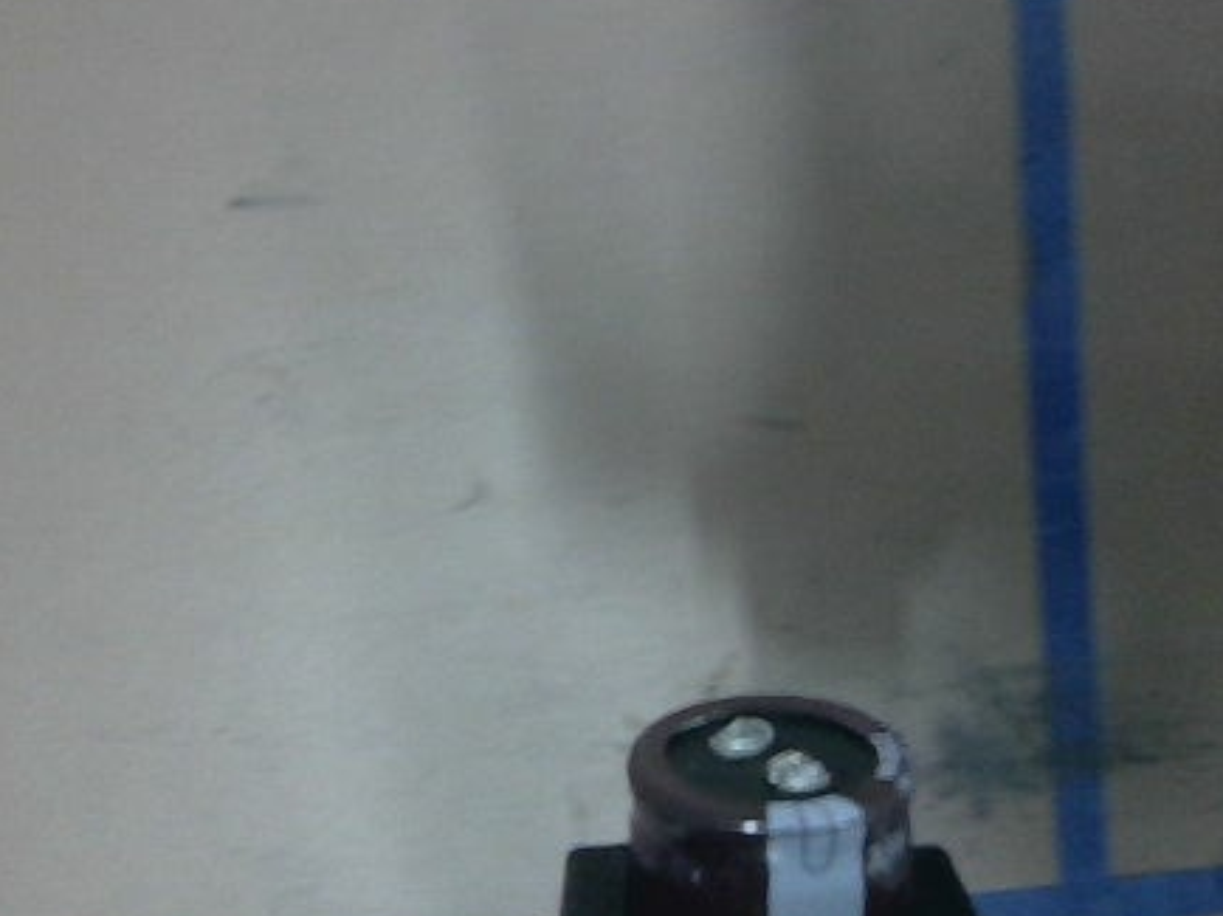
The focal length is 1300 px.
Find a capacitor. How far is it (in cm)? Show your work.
Location: (767, 875)
Edge pixels: (626, 913), (900, 913)
Size in pixels = 900 - 626 = 274 px
Real size ~ 2.9 cm
Distance from the camera = focal length * real size / size in pixels = 1300 * 2.9 / 274 = 13.8 cm
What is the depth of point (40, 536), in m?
0.264
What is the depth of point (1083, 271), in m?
0.241
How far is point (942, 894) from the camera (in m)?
0.144
